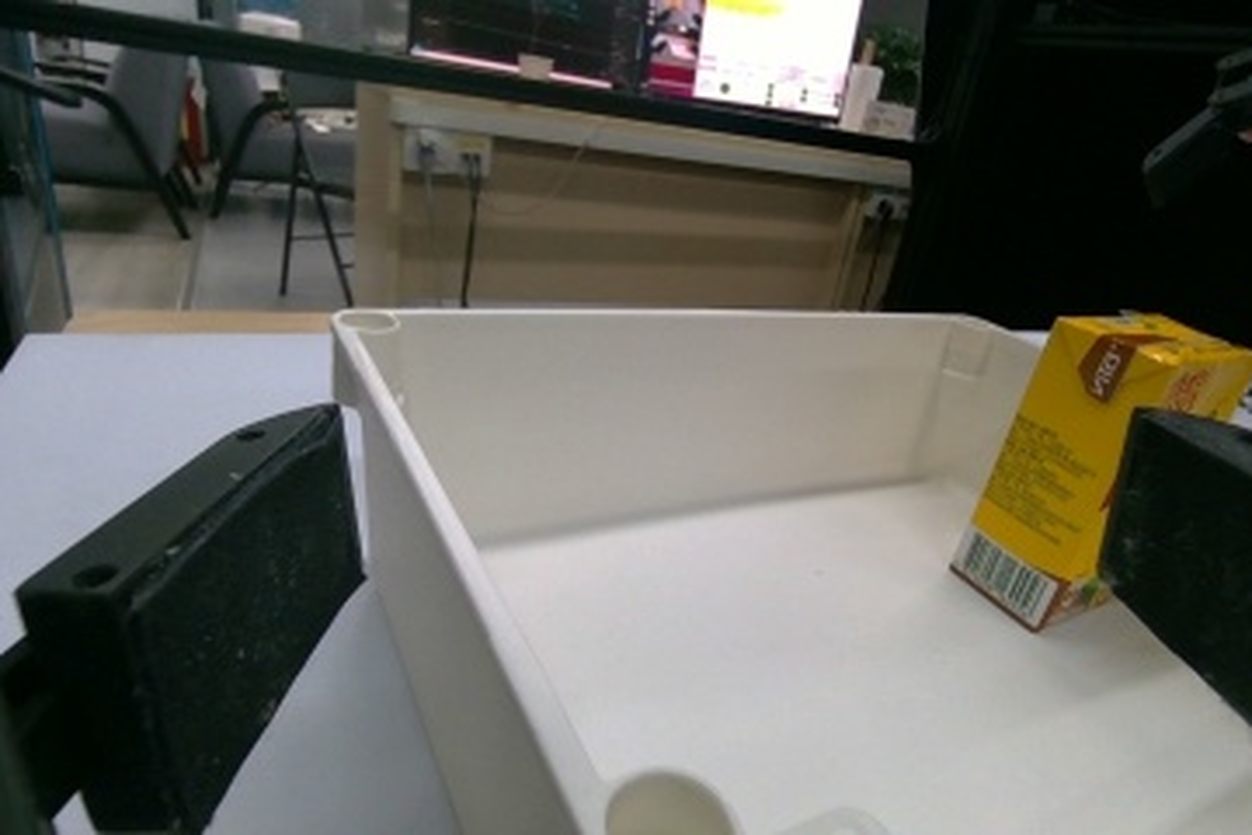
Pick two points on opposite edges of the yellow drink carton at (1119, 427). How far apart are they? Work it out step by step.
Real size: about 11.9 cm
Opposite edges: (1031, 628), (1167, 319)
Apparent size = sqrt((1167 - 1031)^2 + (628 - 319)^2) = 338 px
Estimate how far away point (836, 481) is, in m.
0.352
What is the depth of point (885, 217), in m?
1.849
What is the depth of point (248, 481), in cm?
7.4
